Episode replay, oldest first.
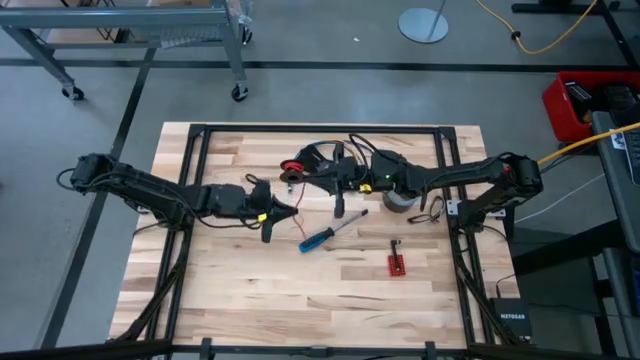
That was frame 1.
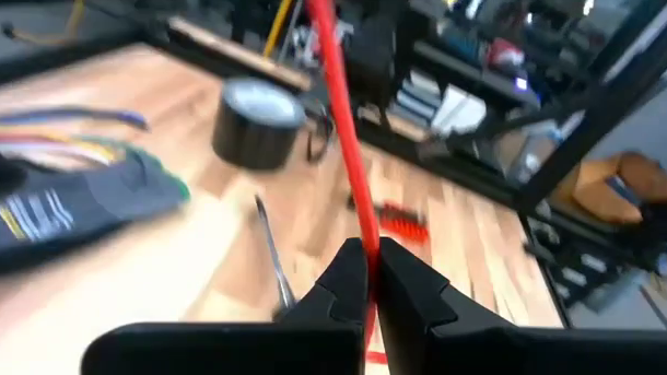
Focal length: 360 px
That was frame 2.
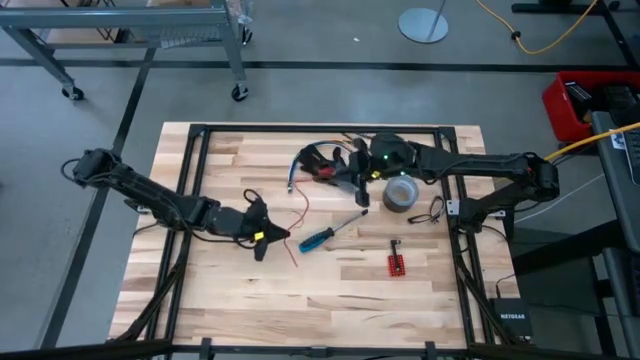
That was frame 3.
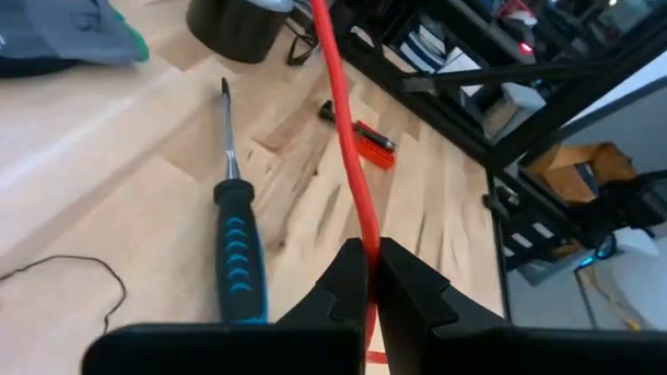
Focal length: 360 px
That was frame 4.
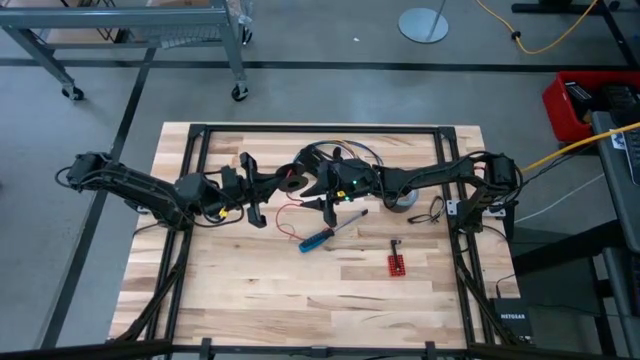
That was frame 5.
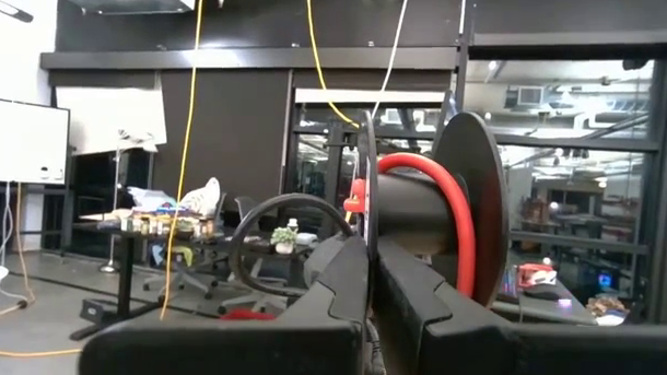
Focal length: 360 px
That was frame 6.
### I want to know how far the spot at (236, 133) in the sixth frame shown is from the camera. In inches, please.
Close to 142.6 inches.

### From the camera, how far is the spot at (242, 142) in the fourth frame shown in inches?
Maybe 13.7 inches.

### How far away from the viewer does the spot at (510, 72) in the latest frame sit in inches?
It's 141.4 inches away.

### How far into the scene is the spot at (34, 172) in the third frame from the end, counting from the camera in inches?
It's roughly 9.0 inches from the lens.

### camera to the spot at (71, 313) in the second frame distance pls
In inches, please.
The spot at (71, 313) in the second frame sits about 9.7 inches away.

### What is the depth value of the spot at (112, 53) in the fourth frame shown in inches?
11.8 inches.

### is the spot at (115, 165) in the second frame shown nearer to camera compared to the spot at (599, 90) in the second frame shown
yes

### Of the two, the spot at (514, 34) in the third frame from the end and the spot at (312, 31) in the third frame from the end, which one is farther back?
The spot at (514, 34) in the third frame from the end lies farther out.

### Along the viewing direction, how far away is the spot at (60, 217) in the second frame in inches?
Approximately 11.3 inches.

